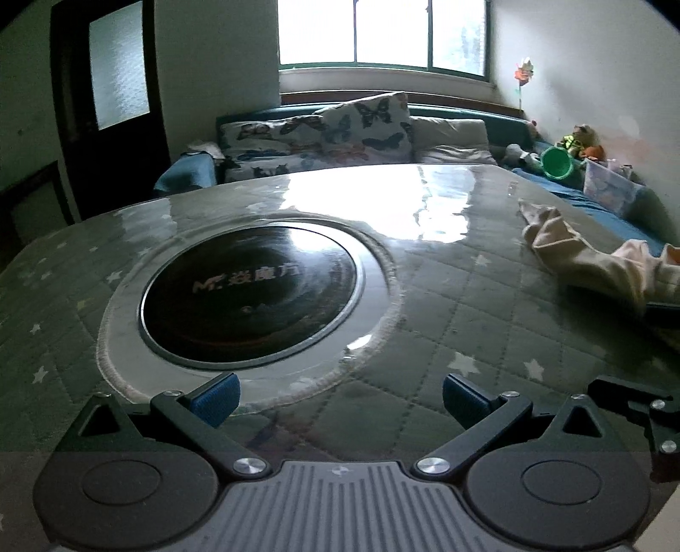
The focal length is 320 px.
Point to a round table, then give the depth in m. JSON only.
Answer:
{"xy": [425, 306], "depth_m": 0.263}

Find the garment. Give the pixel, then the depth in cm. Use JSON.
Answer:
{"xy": [595, 259], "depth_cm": 24.1}

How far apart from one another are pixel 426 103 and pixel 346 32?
3.228 ft

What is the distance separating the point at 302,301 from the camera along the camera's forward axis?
27.7 centimetres

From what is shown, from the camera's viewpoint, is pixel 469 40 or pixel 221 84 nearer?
pixel 221 84

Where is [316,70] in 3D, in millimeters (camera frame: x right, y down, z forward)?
(-208, -1843, 2079)

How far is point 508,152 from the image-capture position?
190.1 centimetres

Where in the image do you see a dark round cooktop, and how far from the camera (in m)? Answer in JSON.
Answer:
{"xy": [251, 293], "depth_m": 0.289}

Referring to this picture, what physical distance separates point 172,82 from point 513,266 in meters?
2.15

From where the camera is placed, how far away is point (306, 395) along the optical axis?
196 mm

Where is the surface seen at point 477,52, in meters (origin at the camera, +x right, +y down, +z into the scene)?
(1.342, -2.434, 2.214)

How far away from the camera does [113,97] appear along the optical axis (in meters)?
1.62

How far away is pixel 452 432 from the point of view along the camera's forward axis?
0.17 metres

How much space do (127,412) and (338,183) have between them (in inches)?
19.97

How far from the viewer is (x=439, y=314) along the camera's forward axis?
255 millimetres

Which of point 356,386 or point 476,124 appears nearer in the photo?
point 356,386

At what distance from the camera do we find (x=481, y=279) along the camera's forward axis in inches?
11.53

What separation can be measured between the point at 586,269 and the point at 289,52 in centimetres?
280.4

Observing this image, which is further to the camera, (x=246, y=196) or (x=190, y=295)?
(x=246, y=196)

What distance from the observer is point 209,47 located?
136.5cm
